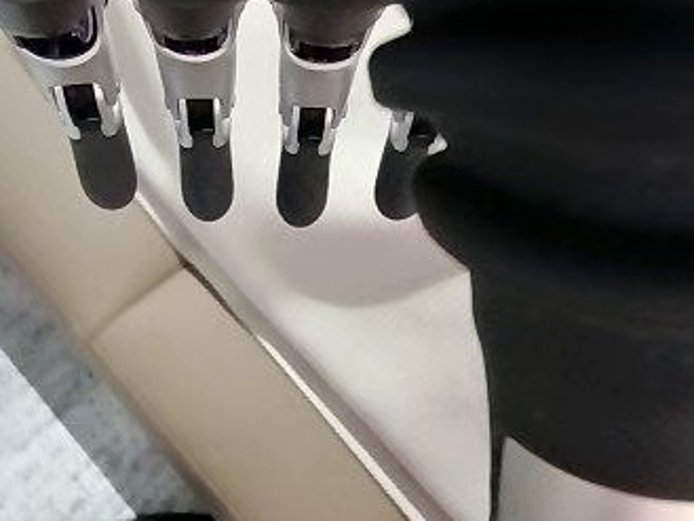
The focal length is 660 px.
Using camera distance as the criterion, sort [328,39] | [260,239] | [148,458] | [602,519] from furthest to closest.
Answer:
1. [148,458]
2. [260,239]
3. [328,39]
4. [602,519]

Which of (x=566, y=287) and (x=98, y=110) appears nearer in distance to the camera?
(x=566, y=287)

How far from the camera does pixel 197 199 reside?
18.4 cm

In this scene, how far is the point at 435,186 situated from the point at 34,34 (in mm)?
73

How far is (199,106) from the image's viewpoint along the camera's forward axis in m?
0.153

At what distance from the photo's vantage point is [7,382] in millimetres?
558

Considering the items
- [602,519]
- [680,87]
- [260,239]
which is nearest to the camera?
[680,87]

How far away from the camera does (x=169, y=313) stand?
15.35 inches

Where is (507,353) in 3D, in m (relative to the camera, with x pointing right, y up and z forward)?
(0.016, -0.010, 0.069)

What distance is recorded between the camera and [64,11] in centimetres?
9.7

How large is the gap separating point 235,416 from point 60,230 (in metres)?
0.160

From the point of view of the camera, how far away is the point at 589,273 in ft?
0.189

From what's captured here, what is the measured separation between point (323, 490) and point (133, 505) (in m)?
0.263

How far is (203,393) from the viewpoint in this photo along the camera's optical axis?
0.380 m

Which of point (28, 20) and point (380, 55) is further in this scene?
point (28, 20)

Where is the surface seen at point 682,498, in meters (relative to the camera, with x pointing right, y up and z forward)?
(0.032, -0.023, 0.067)

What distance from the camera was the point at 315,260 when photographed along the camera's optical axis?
0.327 meters

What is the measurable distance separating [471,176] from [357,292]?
26.2 centimetres

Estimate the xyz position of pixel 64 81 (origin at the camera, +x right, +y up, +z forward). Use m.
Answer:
(-0.054, 0.034, 0.125)

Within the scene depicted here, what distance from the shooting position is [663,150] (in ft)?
0.165

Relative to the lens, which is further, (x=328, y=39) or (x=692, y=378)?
(x=328, y=39)

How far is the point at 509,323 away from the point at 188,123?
11.4 cm
